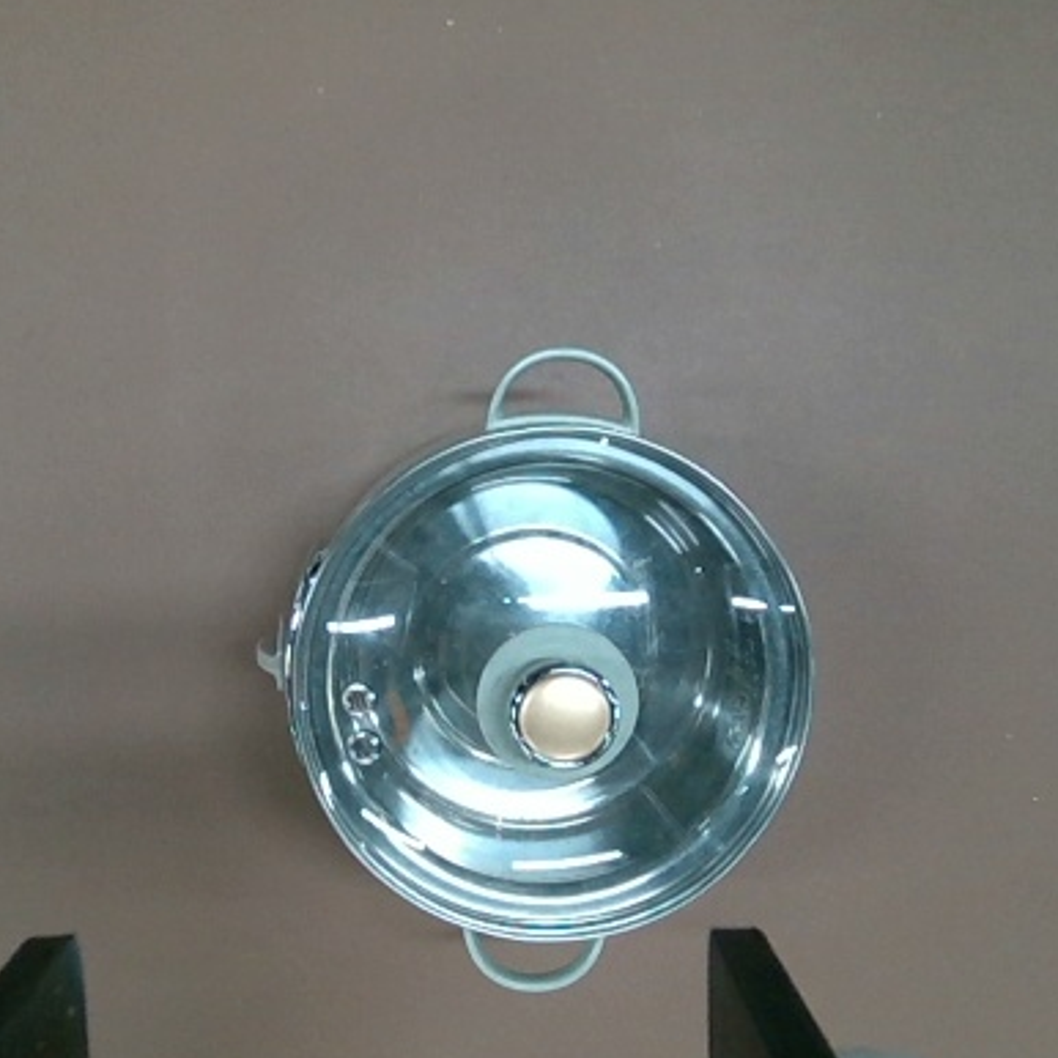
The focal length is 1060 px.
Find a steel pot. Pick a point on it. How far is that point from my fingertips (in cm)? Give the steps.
Where the fingertips would meet: at (397, 949), depth: about 16.4 cm
Steel pot: at (549, 711), depth: about 44.2 cm
Forward = object depth - fingertip depth = 44.2 - 16.4 = 27.8 cm
Right of the fingertips: about 4.5 cm
Down from the fingertips: about 0.2 cm
Straight-line distance = sqrt(forward^2 + right^2 + down^2) = sqrt(27.8^2 + 4.5^2 + 0.2^2) = 28.2 cm
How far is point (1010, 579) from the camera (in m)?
0.621
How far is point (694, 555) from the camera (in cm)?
55.4
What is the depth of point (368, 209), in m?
0.595
